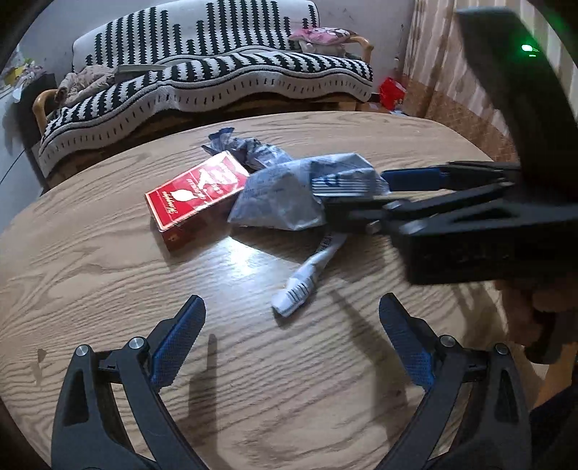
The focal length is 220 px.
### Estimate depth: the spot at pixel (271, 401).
about 9.8 centimetres

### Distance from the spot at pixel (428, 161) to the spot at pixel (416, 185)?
about 19.6 centimetres

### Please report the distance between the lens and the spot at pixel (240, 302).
about 13.7 centimetres

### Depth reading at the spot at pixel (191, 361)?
about 10.8 centimetres

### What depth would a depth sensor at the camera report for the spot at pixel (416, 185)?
about 14.9 centimetres

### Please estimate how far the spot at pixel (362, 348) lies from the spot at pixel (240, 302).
about 8.4 centimetres

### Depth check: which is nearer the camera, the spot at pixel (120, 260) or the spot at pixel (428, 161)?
the spot at pixel (120, 260)

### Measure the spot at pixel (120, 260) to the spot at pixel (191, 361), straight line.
about 10.6 centimetres

